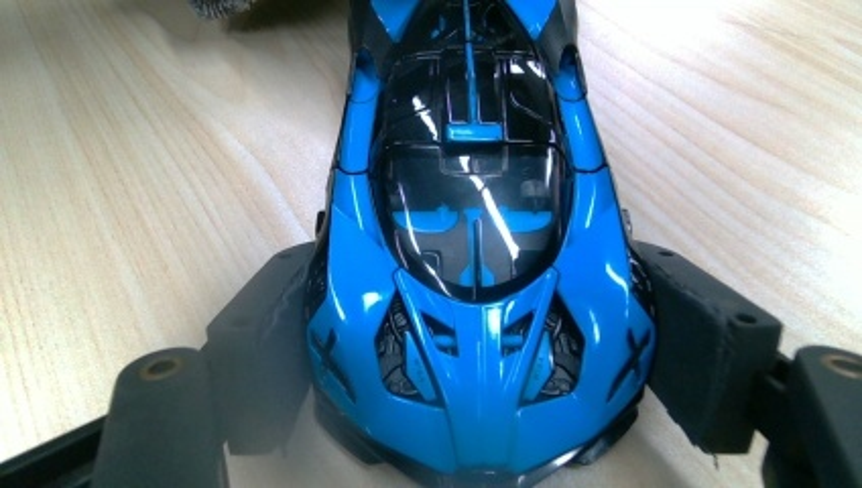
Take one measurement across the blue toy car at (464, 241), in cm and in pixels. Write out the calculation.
Real span ≈ 5.5 cm
Endpoints: (318, 241), (627, 241)
Span in the image = 627 - 318 = 309 px
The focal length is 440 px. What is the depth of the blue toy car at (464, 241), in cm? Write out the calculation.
Distance from the camera = focal length * real span / span in the image = 440 * 5.5 / 309 = 7.8 cm
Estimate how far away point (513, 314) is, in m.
0.082
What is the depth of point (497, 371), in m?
0.078
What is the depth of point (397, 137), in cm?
9.7
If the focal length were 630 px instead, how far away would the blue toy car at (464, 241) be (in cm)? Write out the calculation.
Distance from the camera = focal length * real span / span in the image = 630 * 5.5 / 309 = 11.2 cm
